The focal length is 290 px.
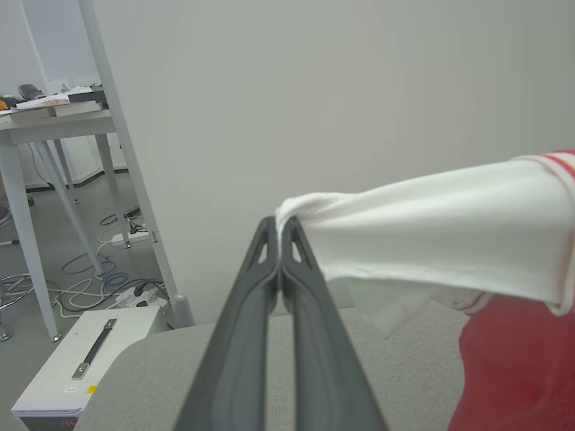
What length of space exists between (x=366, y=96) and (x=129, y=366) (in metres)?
0.688

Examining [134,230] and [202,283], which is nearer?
[202,283]

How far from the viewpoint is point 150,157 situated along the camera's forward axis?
0.647 metres

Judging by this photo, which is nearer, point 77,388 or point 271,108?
point 271,108

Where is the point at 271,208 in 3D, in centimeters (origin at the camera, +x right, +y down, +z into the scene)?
(-4.0, -1.9, 70.1)

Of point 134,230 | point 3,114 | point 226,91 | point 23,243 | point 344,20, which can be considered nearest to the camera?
point 344,20

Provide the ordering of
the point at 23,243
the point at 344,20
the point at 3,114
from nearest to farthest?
the point at 344,20 < the point at 3,114 < the point at 23,243

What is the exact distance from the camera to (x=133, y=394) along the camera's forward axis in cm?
45.5

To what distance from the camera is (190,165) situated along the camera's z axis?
65.6 centimetres

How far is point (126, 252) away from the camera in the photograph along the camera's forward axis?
1594mm

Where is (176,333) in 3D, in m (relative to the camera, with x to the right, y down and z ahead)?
(-0.223, 0.239, 0.582)

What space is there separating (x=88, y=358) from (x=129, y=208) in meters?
1.510

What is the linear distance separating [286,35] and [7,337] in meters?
1.466

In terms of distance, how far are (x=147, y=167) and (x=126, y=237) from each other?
1.244 metres

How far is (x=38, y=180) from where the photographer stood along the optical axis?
276.3 centimetres

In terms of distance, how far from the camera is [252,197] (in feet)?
2.271

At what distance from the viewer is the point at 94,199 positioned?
8.139 feet

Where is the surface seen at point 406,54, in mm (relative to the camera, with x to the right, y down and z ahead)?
(227, -308, 557)

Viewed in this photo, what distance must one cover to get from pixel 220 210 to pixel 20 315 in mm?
1175

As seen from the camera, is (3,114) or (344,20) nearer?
(344,20)

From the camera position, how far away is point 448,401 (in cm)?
40.8

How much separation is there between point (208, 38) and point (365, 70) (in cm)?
31.1

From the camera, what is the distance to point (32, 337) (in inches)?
41.60
